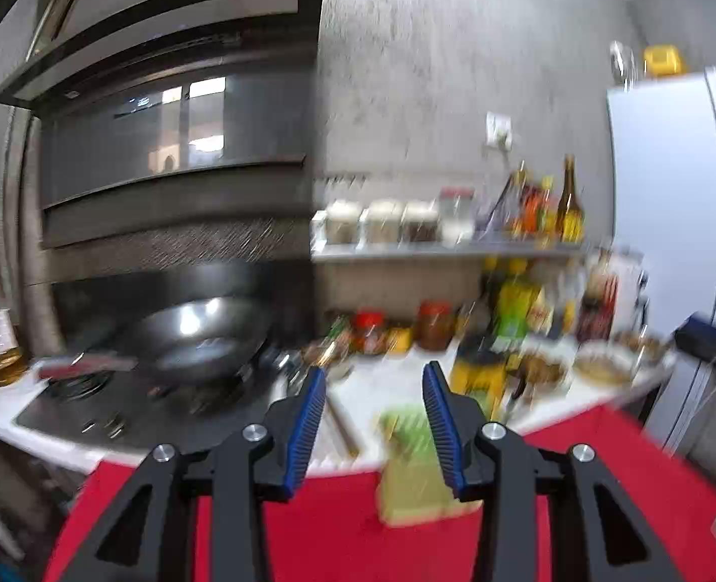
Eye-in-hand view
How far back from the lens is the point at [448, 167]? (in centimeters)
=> Looks like 74.7 cm.
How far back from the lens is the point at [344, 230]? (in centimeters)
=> Looks like 66.3 cm.
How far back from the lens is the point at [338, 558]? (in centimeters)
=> Looks like 25.7 cm.
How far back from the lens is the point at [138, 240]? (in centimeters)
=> Looks like 67.5 cm.
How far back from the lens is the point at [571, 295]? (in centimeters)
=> Looks like 77.7 cm.
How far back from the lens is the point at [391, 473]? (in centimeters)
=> Looks like 29.3 cm.
